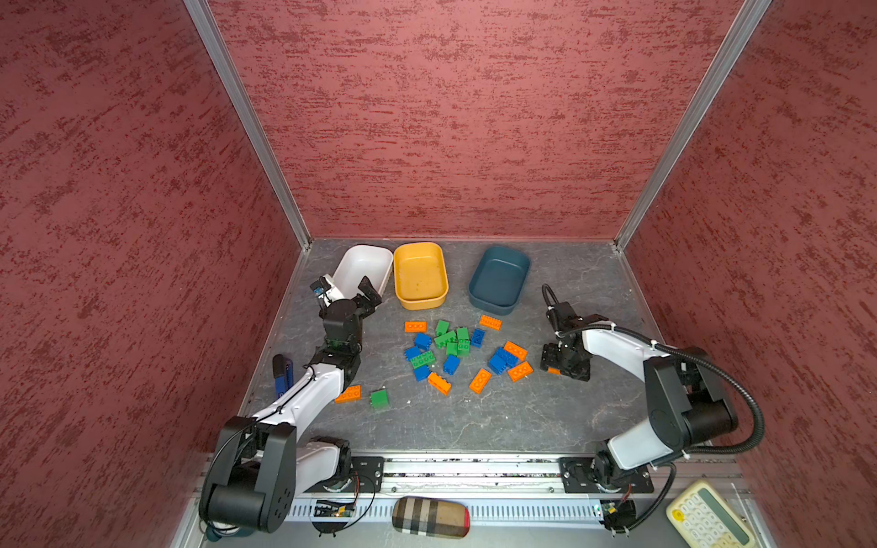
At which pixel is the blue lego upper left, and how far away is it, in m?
(422, 340), 0.959 m
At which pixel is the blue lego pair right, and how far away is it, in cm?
(501, 360), 91.3 cm
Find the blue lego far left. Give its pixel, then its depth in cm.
(412, 352), 94.0 cm
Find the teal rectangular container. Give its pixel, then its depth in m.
(496, 282), 1.135 m
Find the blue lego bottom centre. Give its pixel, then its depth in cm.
(451, 364), 93.1 cm
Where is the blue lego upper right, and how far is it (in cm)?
(479, 335), 97.2 cm
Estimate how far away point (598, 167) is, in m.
1.038
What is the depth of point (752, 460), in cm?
74.0
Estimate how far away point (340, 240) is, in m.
1.247
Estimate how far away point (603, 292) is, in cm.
109.4
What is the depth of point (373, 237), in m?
1.269
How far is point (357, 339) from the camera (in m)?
0.700
